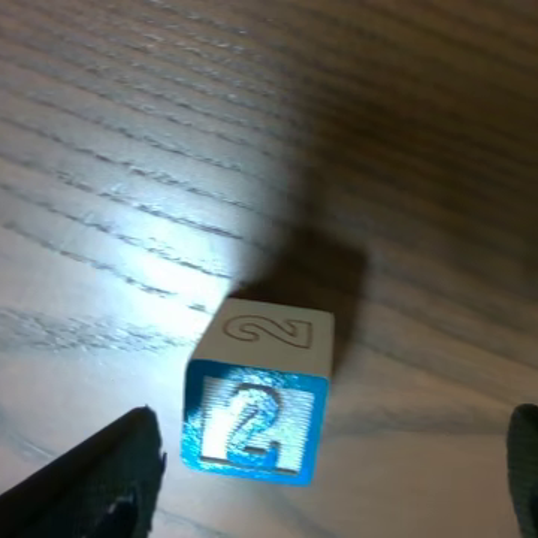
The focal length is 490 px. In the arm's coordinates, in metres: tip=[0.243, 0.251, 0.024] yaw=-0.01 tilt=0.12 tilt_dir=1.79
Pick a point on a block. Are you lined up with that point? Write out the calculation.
Block: pixel (260, 365)
Where the gripper would land: (327, 421)
Gap right in the picture: about -0.014 m
Gap up in the picture: about 0.012 m
Picture right, in the arm's axes = (cos(yaw), sin(yaw)) = (cos(-0.01), sin(-0.01)) = (1.000, -0.010)
Picture up, in the arm's axes = (-sin(yaw), cos(yaw)) = (0.010, 1.000)
Move = gap right * picture right + gap up * picture up = -0.014 * (1.000, -0.010) + 0.012 * (0.010, 1.000) = (-0.014, 0.012) m
Target = tip + move = (0.243, 0.251) + (-0.014, 0.012) = (0.229, 0.263) m
Length of the move = sqrt((-0.014)^2 + 0.012^2) = 0.018 m
Lined up (within 0.02 m)? 0.018 < 0.02, so yes
